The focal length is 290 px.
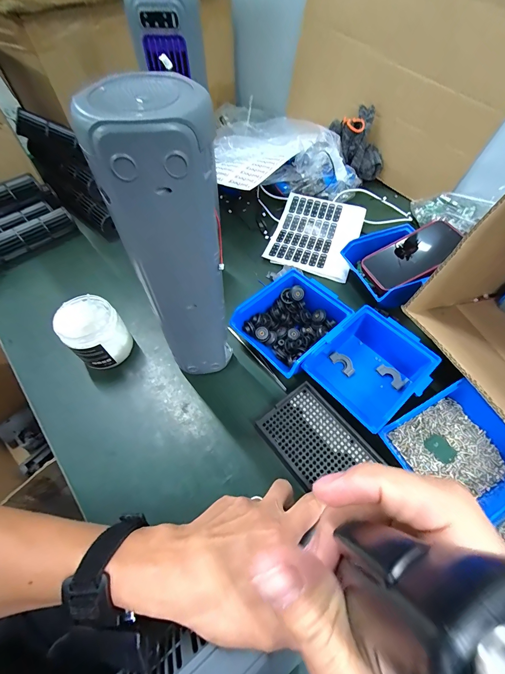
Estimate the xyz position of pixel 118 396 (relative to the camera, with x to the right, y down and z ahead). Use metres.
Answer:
(-0.185, 0.082, 0.403)

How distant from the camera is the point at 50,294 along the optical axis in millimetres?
522

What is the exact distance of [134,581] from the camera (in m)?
0.205

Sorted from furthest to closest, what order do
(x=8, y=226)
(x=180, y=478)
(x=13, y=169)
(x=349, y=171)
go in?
(x=13, y=169)
(x=349, y=171)
(x=8, y=226)
(x=180, y=478)

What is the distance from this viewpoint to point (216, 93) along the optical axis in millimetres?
826

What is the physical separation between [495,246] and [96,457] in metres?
0.536

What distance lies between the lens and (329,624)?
0.090m

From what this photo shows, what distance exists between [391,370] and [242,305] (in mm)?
229

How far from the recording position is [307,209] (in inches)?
23.83

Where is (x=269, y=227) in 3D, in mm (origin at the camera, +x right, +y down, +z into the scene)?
(35, -223, 596)

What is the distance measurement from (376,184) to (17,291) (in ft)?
2.497

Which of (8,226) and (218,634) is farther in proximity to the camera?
(8,226)

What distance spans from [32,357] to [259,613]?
46.1cm

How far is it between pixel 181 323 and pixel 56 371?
25.2 cm

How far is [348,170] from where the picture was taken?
609 mm

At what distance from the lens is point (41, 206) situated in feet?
1.811

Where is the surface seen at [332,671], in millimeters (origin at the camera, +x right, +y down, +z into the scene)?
(23, 98, 85)

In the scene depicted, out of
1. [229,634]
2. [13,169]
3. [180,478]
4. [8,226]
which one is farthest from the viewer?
[13,169]

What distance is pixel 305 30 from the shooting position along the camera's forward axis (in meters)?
0.656

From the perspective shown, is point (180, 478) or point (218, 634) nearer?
point (218, 634)

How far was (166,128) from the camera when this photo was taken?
0.163 metres

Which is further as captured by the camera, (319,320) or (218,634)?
(319,320)

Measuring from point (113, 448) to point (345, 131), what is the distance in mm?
720
